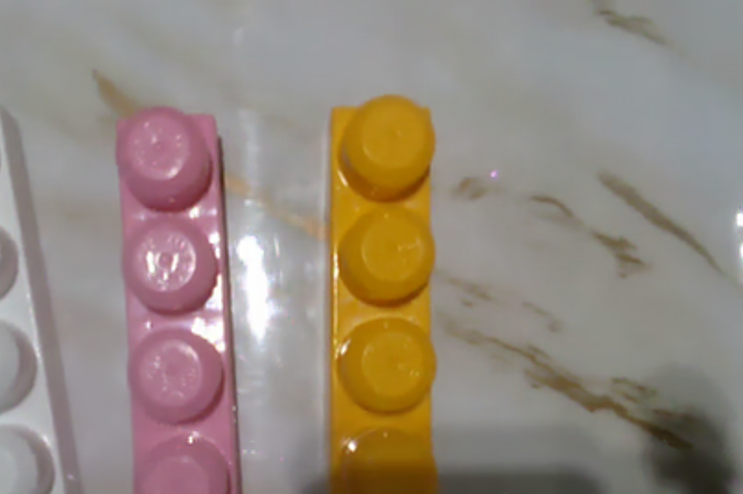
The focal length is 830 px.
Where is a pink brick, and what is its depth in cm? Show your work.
Pixel: (168, 144)
Edges: (129, 324), (230, 318)
Span in the image = sqrt((230 - 129)^2 + (324 - 318)^2) = 101 px
Real span: about 3.1 cm
Distance = focal length * real span / span in the image = 830 * 3.1 / 101 = 25.5 cm
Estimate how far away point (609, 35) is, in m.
0.282
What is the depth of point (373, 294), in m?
0.243
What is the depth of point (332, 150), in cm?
26.5
